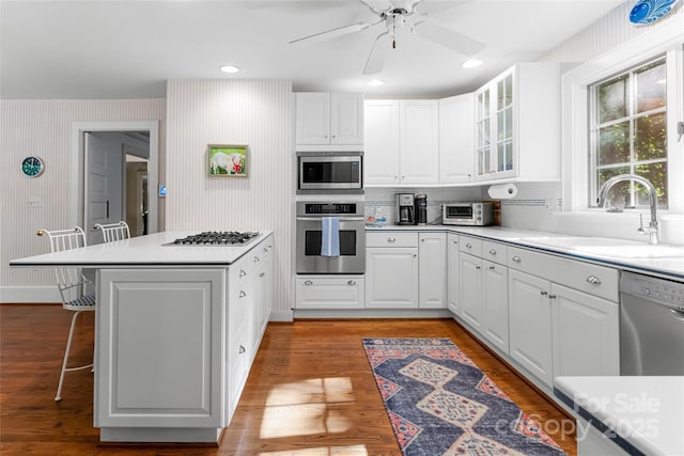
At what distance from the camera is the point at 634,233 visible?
2.33 m

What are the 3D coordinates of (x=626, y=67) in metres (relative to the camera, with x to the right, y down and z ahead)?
(1.88, -1.06, 2.46)

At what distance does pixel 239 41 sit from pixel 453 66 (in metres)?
1.90

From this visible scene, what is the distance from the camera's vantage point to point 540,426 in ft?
6.30

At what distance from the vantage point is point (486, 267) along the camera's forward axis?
113 inches

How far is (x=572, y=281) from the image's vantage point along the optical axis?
1.87 m

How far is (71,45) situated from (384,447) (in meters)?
3.65

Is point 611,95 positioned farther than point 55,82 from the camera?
No

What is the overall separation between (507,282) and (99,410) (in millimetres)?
2433

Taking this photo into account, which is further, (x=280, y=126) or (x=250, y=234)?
(x=280, y=126)

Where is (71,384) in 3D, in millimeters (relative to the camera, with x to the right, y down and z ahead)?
(-1738, 1008, 2393)

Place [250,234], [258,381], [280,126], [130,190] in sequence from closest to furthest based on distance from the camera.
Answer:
1. [258,381]
2. [250,234]
3. [280,126]
4. [130,190]

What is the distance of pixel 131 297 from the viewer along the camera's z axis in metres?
1.70

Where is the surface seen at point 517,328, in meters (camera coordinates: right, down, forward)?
(1.13, 0.65, 2.41)

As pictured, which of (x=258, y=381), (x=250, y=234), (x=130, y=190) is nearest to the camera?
(x=258, y=381)

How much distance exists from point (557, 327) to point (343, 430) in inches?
49.4

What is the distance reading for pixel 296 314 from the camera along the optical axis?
3.84m

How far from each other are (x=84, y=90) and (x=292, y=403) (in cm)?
406

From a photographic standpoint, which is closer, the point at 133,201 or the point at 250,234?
the point at 250,234

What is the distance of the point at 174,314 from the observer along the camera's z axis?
171 centimetres

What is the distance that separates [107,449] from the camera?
175 centimetres

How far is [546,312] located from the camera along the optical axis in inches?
82.3

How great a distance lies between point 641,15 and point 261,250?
2730 mm
